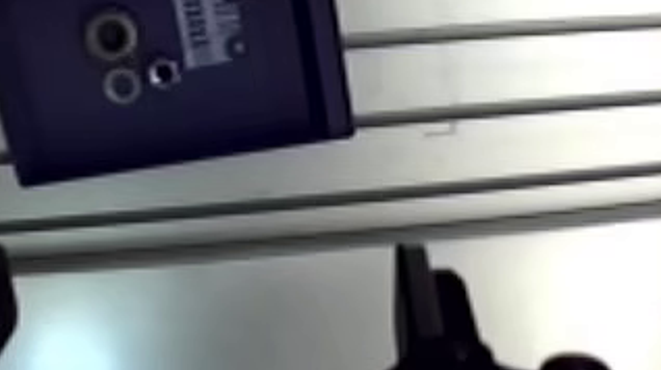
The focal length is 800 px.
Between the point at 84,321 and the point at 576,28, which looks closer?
the point at 576,28

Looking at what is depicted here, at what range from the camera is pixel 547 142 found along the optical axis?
0.494 m

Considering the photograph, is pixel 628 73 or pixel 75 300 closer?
pixel 628 73

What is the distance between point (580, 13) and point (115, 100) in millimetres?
288

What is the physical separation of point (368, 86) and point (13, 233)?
259mm

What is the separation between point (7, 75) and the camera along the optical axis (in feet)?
1.482

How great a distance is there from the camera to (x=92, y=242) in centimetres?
51.8

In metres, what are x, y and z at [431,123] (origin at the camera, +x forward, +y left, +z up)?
(0.489, -0.062, 0.038)

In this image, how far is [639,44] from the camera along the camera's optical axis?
0.469 metres

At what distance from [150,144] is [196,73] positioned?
0.055m

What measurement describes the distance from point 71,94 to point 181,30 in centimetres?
8.2

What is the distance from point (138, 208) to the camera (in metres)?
0.509

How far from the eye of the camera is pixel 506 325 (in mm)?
536

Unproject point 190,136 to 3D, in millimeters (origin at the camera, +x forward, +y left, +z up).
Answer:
(484, 86, 30)

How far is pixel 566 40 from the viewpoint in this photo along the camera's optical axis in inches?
18.42

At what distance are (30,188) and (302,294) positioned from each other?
194mm

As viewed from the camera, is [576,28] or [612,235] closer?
[576,28]

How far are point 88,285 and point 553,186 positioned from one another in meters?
0.316

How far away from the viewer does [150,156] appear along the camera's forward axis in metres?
0.485

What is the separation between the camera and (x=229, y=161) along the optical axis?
49.6 centimetres

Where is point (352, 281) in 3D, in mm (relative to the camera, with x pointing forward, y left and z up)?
(519, -14, -63)
